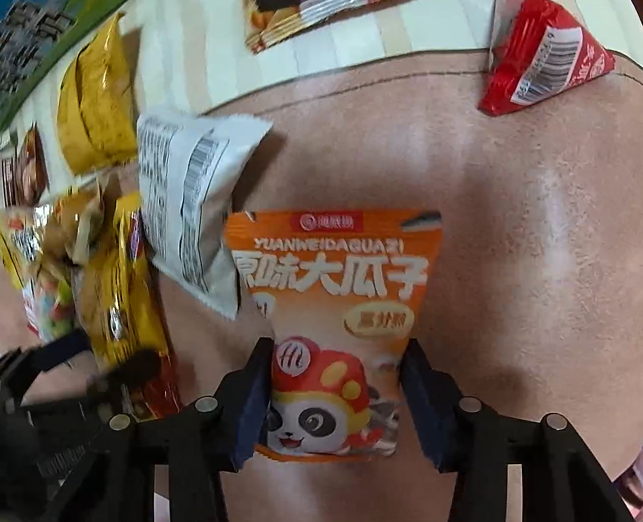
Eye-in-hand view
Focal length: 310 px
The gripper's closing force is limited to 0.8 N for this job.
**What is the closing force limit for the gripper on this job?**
0.8 N

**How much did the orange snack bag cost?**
The photo can't tell.

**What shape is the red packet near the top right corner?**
It is roughly triangular.

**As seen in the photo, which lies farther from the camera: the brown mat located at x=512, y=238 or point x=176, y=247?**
point x=176, y=247

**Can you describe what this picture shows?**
A black two-fingered gripper is positioned around an orange snack bag with a cartoon panda on it, with other packaged snacks lying nearby on a brownish surface.

